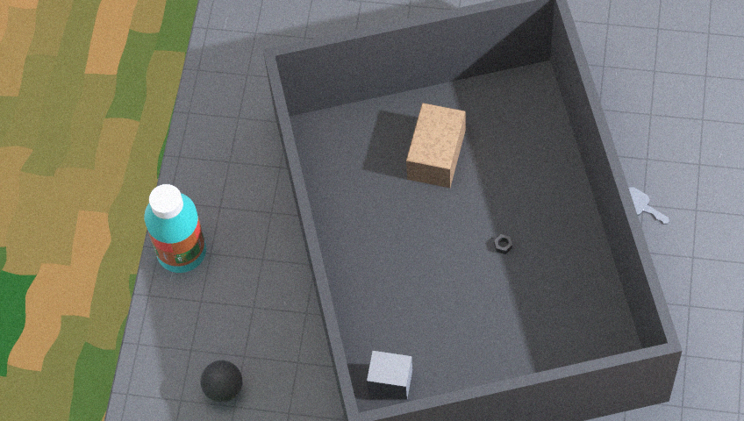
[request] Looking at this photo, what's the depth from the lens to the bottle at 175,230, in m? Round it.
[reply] 1.7 meters
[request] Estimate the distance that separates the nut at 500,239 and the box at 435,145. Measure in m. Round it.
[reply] 0.1 meters
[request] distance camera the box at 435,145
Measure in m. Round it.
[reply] 1.8 meters
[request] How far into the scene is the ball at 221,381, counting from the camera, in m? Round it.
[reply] 1.7 meters
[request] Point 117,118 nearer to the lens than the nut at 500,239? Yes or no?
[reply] No
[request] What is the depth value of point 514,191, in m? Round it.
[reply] 1.8 meters
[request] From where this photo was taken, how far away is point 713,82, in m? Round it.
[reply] 1.9 meters
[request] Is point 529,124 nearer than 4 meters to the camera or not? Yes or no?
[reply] Yes
